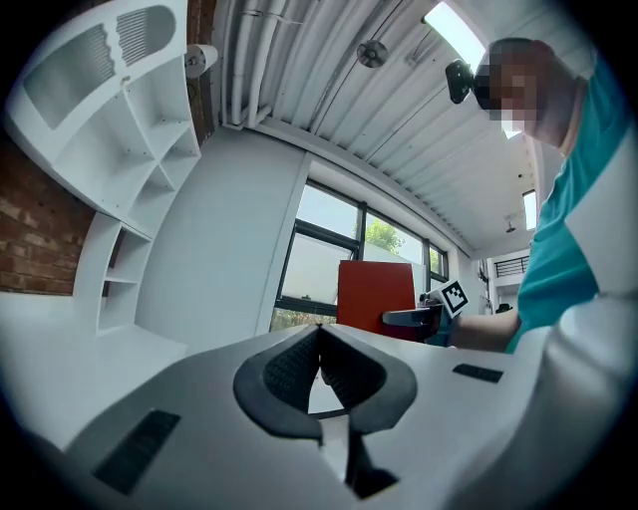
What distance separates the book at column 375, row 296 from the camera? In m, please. 0.300
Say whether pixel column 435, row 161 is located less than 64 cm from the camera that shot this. Nope
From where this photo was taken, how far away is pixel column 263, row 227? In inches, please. 46.8
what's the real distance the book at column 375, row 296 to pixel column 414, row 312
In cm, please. 8.5
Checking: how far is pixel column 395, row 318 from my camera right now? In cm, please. 26.8
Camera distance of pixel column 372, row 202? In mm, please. 2097
